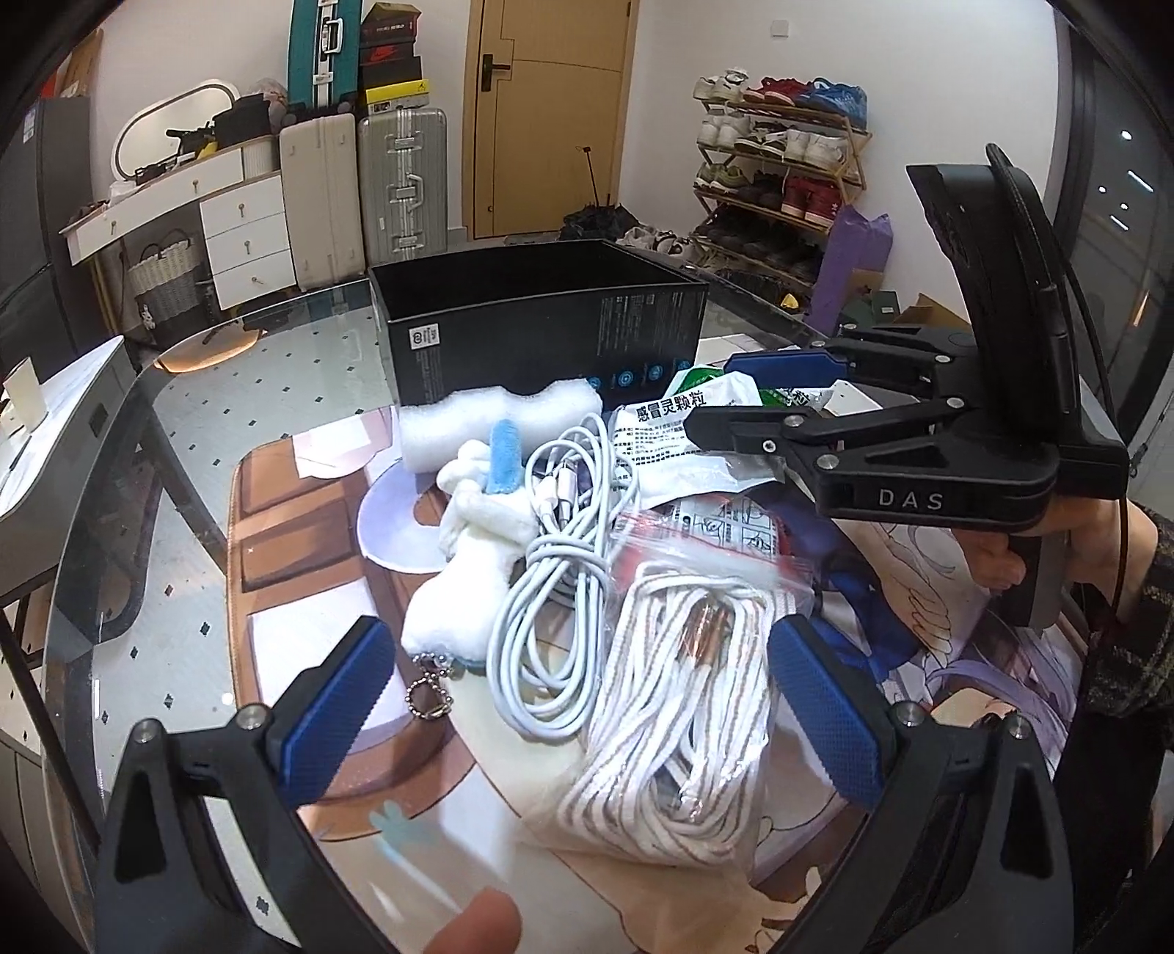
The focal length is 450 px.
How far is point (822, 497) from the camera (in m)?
0.121
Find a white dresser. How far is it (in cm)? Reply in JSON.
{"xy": [246, 233], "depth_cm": 111.3}
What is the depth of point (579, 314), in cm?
20.5
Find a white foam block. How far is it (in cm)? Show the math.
Position in the image: (434, 432)
Endpoints: (399, 439), (601, 407)
Size in the image = sqrt((601 - 399)^2 + (439 - 407)^2) = 205 px
Physical size ≈ 9.0 cm
Depth = focal length * physical size / size in the image = 450 * 9.0 / 205 = 19.8 cm
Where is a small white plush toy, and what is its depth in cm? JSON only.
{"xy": [486, 525], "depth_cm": 15.4}
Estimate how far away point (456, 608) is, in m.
0.137
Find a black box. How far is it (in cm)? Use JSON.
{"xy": [519, 319], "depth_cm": 19.1}
